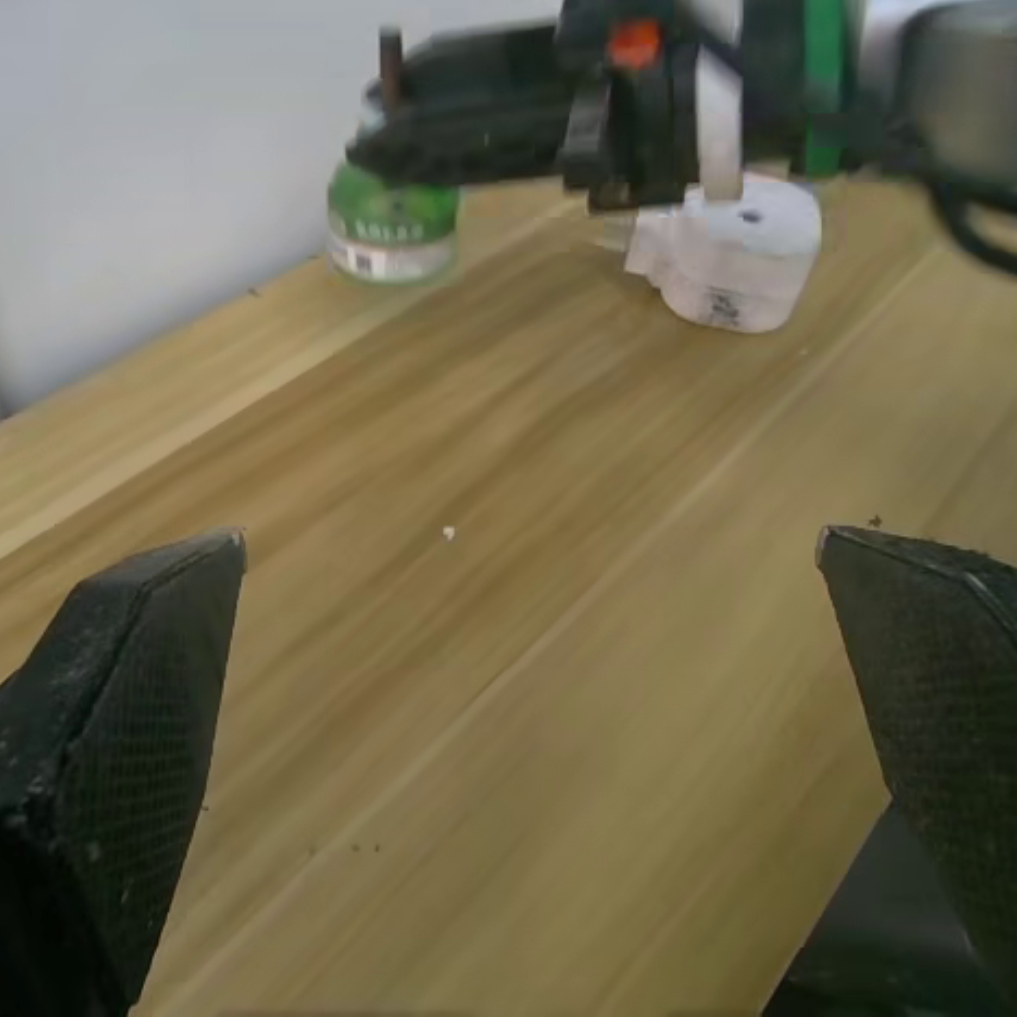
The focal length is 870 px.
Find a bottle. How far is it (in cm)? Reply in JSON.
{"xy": [394, 218], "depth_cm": 32.0}
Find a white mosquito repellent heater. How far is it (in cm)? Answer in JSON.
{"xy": [737, 259], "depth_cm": 34.9}
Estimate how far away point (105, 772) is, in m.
0.07
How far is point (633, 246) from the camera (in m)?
0.38
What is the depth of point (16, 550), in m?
0.28
